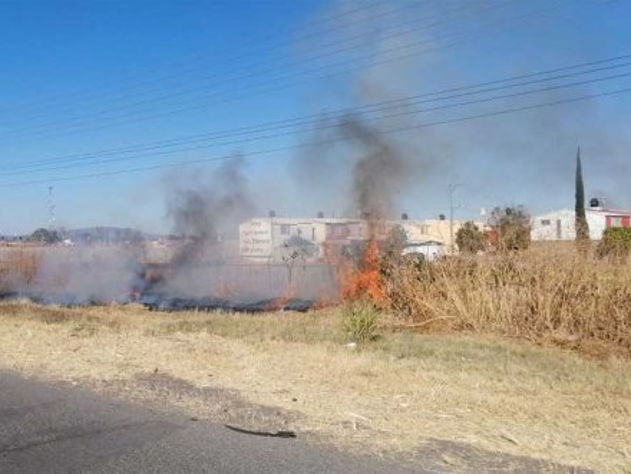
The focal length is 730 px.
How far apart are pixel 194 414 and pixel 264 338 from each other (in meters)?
4.98

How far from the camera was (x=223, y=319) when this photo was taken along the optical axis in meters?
14.7

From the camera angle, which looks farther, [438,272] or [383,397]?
[438,272]

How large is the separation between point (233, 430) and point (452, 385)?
2.85 meters

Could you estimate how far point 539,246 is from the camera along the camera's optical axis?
13677mm

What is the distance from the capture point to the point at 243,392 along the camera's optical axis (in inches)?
307

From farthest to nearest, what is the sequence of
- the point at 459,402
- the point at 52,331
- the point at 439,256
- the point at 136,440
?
the point at 439,256, the point at 52,331, the point at 459,402, the point at 136,440

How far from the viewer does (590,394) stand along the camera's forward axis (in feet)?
25.0

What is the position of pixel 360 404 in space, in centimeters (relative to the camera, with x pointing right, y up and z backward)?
(44, -164, -723)

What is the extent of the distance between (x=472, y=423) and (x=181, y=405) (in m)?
2.79

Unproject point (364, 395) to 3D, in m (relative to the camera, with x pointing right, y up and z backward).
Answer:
(0.51, -1.64, -7.60)

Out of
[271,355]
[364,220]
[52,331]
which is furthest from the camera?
[364,220]

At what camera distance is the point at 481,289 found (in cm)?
1334

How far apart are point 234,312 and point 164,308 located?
2757 millimetres

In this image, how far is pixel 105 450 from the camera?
5563 millimetres

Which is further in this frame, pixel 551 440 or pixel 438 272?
pixel 438 272

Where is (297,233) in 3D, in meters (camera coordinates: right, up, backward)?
(-1.12, 0.22, -45.64)

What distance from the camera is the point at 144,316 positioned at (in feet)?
53.3

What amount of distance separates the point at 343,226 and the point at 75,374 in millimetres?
22007

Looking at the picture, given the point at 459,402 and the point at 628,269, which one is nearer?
the point at 459,402

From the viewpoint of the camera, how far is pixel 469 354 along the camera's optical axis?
1051 cm

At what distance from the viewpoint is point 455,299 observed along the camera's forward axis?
13.6 meters

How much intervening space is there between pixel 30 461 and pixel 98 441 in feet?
2.05
